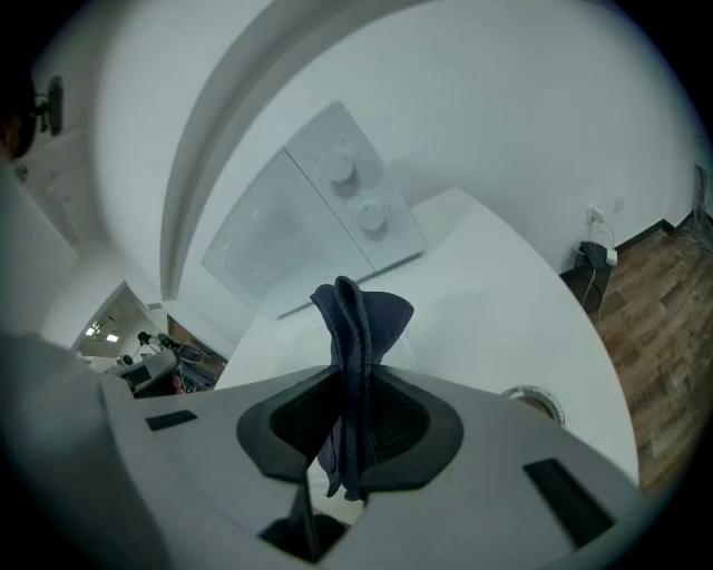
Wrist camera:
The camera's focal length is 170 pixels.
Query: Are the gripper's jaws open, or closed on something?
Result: Closed on something
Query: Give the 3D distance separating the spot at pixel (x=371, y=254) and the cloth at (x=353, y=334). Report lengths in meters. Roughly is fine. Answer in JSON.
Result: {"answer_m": 0.21}
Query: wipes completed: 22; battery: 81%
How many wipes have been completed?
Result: 22 wipes
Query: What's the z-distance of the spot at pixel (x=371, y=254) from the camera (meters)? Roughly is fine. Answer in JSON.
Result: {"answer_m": 0.28}
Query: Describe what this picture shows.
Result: A gripper holds a folded dark blue cloth above a white table, with a white microwave-like appliance with two knobs behind it.
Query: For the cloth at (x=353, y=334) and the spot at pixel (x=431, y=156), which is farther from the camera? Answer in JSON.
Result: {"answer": "spot at pixel (x=431, y=156)"}
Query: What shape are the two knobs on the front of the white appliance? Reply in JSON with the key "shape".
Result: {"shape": "round"}
